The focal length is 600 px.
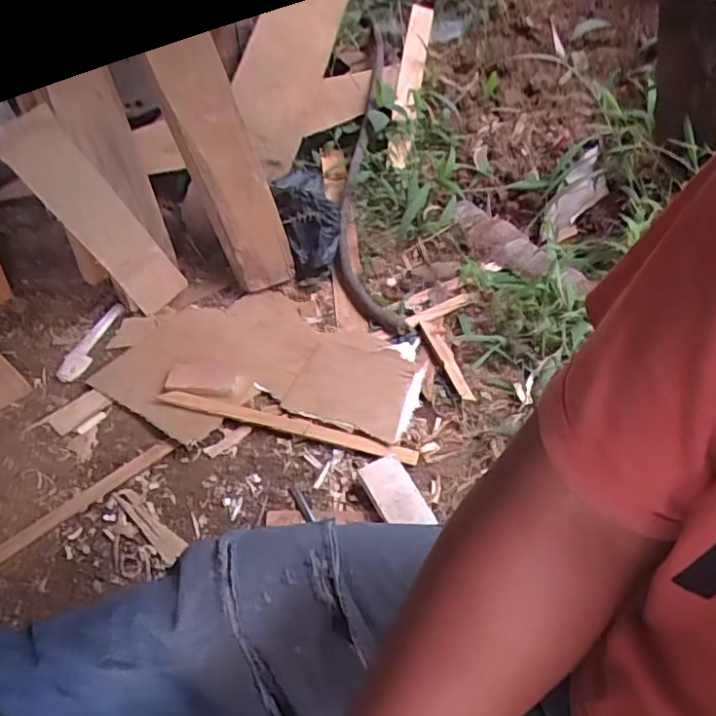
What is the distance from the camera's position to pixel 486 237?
3.910ft

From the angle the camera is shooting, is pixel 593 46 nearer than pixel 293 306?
No

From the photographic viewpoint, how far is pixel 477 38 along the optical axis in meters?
1.791

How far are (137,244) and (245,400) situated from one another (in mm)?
355

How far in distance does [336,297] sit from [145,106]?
0.629 metres

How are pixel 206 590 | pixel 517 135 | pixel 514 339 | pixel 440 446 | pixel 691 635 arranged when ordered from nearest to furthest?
pixel 691 635 < pixel 206 590 < pixel 440 446 < pixel 514 339 < pixel 517 135

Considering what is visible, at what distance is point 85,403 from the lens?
950 millimetres

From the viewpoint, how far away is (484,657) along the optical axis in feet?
0.999

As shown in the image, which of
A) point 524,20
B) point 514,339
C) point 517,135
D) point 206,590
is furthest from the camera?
point 524,20

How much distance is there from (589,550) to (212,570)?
327 mm

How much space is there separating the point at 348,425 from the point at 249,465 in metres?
0.157

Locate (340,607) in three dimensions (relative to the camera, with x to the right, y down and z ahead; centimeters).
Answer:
(-1.3, 18.9, 44.9)

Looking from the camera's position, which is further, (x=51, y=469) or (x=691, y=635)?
(x=51, y=469)

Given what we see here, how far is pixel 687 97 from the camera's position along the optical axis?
1027mm

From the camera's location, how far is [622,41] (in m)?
1.504

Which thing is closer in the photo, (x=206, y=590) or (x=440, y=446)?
(x=206, y=590)

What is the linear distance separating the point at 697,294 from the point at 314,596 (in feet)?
1.140

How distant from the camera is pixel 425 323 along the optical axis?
3.468 feet

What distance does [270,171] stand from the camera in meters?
1.249

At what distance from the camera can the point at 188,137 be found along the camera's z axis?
3.222 ft

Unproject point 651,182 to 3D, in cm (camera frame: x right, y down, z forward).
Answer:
(55.4, -33.1, 114.0)

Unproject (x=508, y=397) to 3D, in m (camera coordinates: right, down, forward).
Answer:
(0.229, 0.061, 0.915)

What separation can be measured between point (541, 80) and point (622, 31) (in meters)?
0.217
